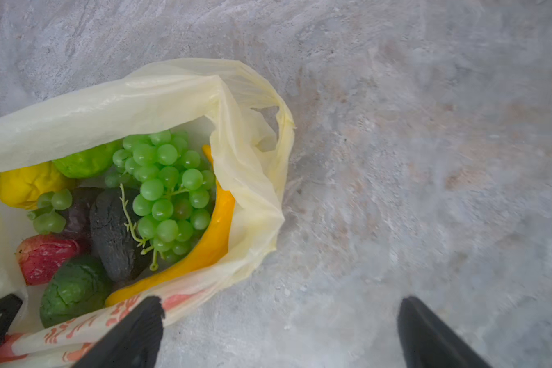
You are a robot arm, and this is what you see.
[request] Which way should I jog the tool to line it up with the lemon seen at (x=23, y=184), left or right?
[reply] left
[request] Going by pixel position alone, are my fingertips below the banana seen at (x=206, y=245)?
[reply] yes
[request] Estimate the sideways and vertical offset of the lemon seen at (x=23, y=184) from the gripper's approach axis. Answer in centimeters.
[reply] 25.7 centimeters left, 5.6 centimeters down
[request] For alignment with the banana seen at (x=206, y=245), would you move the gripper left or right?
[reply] left
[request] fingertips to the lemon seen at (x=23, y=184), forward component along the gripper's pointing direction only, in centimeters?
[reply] 16.4 centimeters
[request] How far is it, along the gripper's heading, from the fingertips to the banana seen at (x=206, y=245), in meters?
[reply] 0.124 meters
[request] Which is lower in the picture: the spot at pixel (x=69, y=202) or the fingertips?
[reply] the fingertips
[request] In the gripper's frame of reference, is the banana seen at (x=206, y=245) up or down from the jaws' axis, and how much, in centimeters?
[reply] 9.0 centimeters down
